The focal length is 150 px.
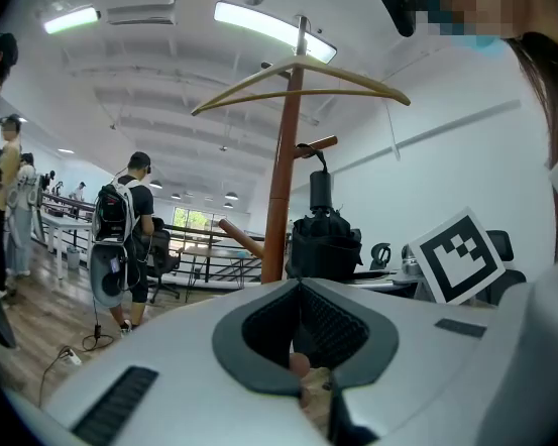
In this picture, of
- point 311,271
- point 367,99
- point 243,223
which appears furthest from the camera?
point 243,223

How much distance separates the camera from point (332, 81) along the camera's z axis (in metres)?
1.64

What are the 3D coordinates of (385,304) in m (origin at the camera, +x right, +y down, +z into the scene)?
(0.053, 0.043, 0.063)

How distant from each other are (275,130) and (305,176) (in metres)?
1.49

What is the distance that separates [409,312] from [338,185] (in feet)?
7.20

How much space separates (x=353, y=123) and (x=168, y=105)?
145.38 inches

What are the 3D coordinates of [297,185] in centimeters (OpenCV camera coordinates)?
(38.1, -80.5, 314.0)

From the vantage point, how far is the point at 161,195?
453.1cm

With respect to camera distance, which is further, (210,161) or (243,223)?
(243,223)

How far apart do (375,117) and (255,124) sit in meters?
2.64

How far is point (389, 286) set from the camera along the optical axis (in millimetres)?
105

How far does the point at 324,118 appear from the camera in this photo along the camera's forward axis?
242.9 cm

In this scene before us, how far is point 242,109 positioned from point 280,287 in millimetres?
3530

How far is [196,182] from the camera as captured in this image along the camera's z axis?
4.88m

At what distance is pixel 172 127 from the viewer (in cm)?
305.9

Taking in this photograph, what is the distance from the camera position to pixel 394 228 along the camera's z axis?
3.945ft

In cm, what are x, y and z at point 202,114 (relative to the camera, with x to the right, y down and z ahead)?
(-175.1, -232.7, 271.6)

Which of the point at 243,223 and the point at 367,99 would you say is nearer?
the point at 367,99

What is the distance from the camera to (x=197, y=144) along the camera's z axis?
145.13 inches

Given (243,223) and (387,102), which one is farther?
(243,223)

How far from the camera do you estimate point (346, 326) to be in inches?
2.48

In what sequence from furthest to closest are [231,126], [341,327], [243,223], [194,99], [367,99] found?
[243,223], [231,126], [194,99], [367,99], [341,327]

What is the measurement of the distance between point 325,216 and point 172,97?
397.7 cm
